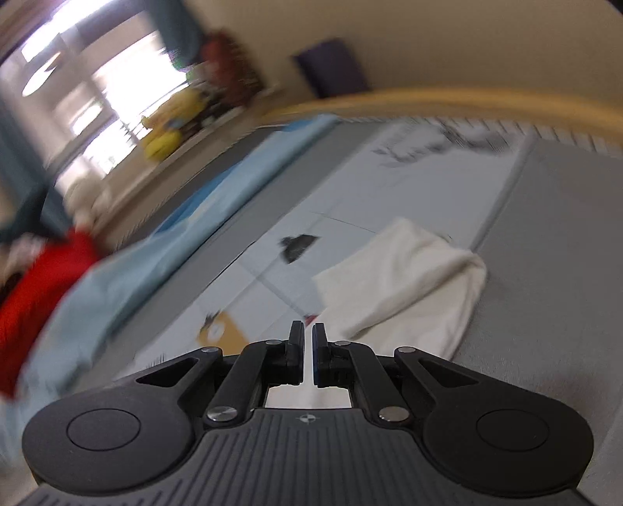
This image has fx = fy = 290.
The spot at column 431, row 79 — depth?
75.6 cm
what depth is the spot at column 75, row 292 at
51.4 cm
Find the depth of the spot at column 90, row 144.
142.3 cm
What's the distance from my viewpoint to the spot at column 191, row 26?
118.6 cm
Could you estimate how far the spot at column 383, row 40 is from the camera?
75.4 cm
Between the spot at column 191, row 26 and the spot at column 375, row 431, how far is it?
194.4 cm
What distance separates the spot at column 375, row 431 from the camera?
5.1 cm
Give me the range from the camera to the spot at column 266, row 221.
50.1 cm
